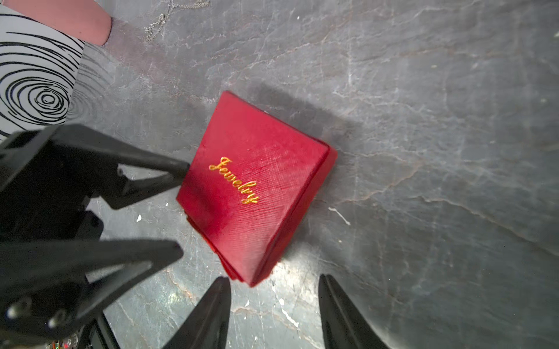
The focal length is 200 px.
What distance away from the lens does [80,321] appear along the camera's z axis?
10.5 centimetres

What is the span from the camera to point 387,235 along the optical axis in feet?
0.358

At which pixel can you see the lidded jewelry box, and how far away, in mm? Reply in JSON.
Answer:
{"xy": [254, 181], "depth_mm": 113}

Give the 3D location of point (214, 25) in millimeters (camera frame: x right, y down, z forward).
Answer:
(-61, -142, 200)

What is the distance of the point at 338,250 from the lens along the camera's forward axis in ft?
0.396

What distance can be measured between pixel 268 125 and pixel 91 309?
0.134 metres

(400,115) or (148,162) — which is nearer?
(400,115)

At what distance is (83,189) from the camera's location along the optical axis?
143mm

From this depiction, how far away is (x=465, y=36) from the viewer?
101mm

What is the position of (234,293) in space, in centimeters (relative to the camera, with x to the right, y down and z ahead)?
(-3.1, 8.9, 15.6)

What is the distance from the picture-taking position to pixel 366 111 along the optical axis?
121 mm

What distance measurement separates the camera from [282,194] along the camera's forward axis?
0.104 m

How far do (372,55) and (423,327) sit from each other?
144 mm

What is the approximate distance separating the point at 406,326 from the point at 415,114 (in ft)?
0.346

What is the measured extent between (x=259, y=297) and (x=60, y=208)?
143mm

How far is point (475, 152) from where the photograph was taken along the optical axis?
0.095 meters

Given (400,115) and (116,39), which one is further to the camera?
(116,39)
